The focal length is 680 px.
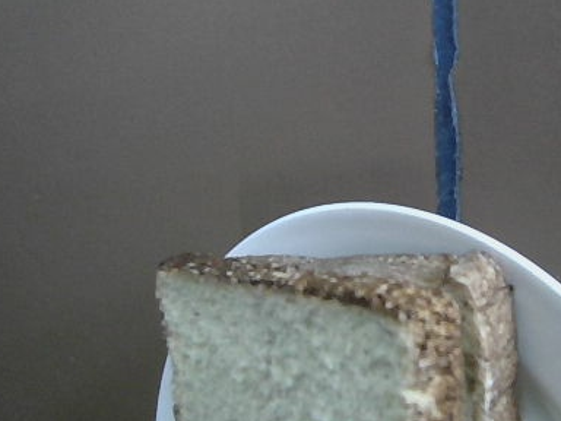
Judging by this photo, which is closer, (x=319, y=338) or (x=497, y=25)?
(x=319, y=338)

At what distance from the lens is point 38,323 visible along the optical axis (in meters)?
0.401

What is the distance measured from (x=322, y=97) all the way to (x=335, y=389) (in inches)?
5.29

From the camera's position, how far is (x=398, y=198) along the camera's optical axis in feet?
0.774

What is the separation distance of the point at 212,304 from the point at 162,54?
0.581 feet

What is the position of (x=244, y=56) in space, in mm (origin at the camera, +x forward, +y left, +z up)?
(285, 15, 64)

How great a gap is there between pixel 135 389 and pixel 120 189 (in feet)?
0.323

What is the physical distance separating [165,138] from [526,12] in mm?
177

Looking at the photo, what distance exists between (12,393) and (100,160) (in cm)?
16.4

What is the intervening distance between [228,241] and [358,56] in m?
0.099

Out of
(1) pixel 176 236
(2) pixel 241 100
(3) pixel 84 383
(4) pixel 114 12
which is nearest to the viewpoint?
(2) pixel 241 100

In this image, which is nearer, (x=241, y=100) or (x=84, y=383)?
(x=241, y=100)

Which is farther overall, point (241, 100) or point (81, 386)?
point (81, 386)

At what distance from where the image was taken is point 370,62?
0.242m

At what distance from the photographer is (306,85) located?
0.263 m

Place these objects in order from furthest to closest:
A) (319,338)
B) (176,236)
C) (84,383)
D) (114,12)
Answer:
(84,383) > (114,12) > (176,236) > (319,338)

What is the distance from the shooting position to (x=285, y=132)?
27.1 cm

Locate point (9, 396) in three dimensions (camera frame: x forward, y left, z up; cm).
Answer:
(42.5, 16.1, -11.1)

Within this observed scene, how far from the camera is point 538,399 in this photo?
0.181 m

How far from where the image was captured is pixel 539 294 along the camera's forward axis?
170mm

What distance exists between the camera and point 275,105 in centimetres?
27.4

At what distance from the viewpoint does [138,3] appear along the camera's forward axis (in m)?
0.332

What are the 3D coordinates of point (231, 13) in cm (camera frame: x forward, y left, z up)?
(28.9, 2.1, 8.3)
